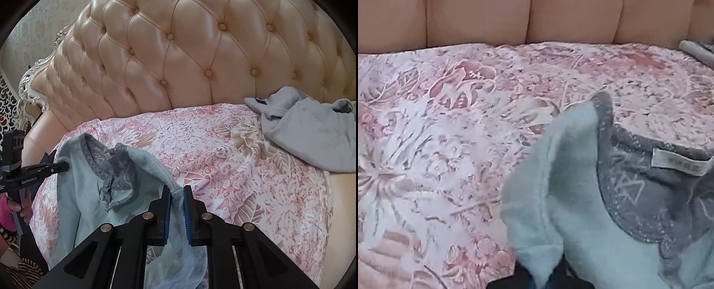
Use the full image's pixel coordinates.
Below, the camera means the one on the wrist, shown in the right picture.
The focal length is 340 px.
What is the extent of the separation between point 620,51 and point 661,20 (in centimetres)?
12.2

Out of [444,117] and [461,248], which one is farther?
[444,117]

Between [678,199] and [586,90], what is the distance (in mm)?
157

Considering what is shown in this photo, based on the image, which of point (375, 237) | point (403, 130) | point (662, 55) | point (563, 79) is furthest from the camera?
point (662, 55)

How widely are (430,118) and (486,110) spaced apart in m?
0.047

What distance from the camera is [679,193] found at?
0.639ft

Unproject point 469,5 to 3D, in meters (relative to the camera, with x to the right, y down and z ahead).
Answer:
(-0.079, -0.168, 0.374)

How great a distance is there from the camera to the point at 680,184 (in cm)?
19.4

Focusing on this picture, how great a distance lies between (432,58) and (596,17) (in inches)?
9.17

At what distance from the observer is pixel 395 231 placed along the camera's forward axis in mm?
204

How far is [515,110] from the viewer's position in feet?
0.940

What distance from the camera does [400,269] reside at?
190 millimetres

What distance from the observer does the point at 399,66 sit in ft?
0.989

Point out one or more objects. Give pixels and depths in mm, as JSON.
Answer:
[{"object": "small white label", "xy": [682, 159], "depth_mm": 190}]

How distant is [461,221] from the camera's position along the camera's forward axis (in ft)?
0.712

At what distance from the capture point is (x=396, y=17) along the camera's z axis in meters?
0.358

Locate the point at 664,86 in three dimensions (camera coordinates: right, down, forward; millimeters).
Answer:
(145, -68, 358)

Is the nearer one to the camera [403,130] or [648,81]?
[403,130]
